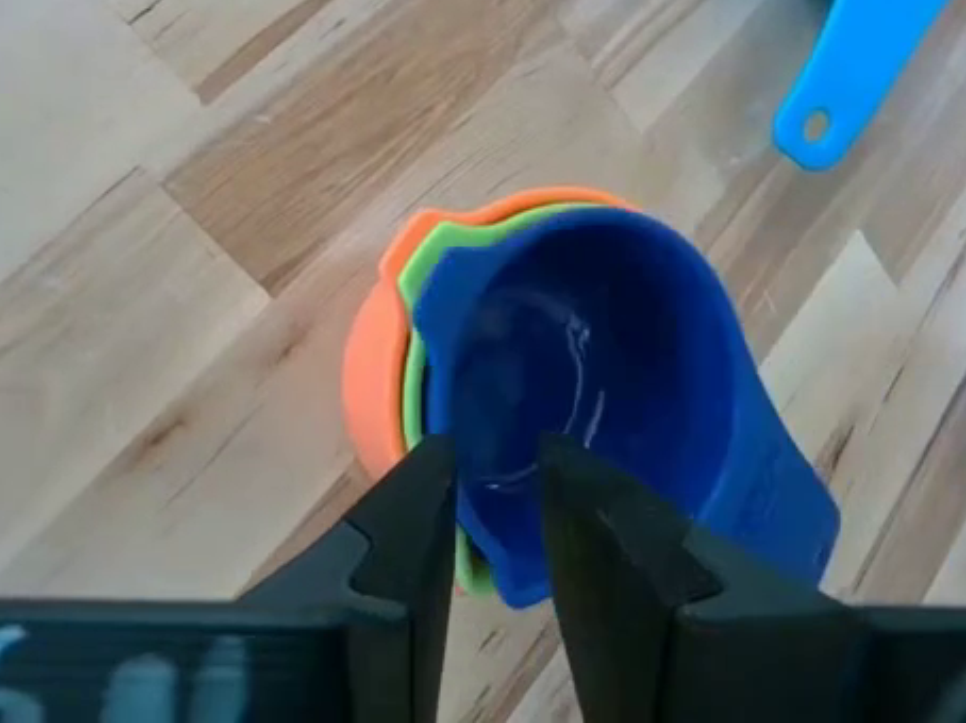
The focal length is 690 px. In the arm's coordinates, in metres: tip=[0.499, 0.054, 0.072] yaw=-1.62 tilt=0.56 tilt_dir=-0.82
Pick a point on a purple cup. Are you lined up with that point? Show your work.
Purple cup: at (611, 362)
Going straight down, the gripper lands at: (366, 433)
Error right in the image ≈ 0.054 m
Error up in the image ≈ 0.019 m
Image right, in the arm's axes = (cos(yaw), sin(yaw)) = (cos(-1.62), sin(-1.62)) = (-0.049, -0.999)
Image up, in the arm's axes = (-sin(yaw), cos(yaw)) = (0.999, -0.049)
Move = error right × image right + error up × image up = 0.054 × (-0.049, -0.999) + 0.019 × (0.999, -0.049) = (0.016, -0.055) m
New position = tip + move = (0.499, 0.054) + (0.016, -0.055) = (0.515, -0.001) m
Distance to move = √(0.016² + (-0.055)²) = 0.057 m
Lined up (within 0.02 m)? 0.057 ≥ 0.02, so no
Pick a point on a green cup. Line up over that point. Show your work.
Green cup: at (415, 271)
Going straight down, the gripper lands at: (366, 433)
Error right in the image ≈ -0.009 m (as if seen from straight overhead; perspective puts the point's pixel right of the landing spot)
Error up in the image ≈ 0.034 m
Image right, in the arm's axes = (cos(yaw), sin(yaw)) = (cos(-1.62), sin(-1.62)) = (-0.049, -0.999)
Image up, in the arm's axes = (-sin(yaw), cos(yaw)) = (0.999, -0.049)
Move = error right × image right + error up × image up = -0.009 × (-0.049, -0.999) + 0.034 × (0.999, -0.049) = (0.034, 0.007) m
New position = tip + move = (0.499, 0.054) + (0.034, 0.007) = (0.533, 0.061) m
Distance to move = √(0.034² + 0.007²) = 0.035 m
Lined up already (within 0.02 m)? 0.035 ≥ 0.02, so no
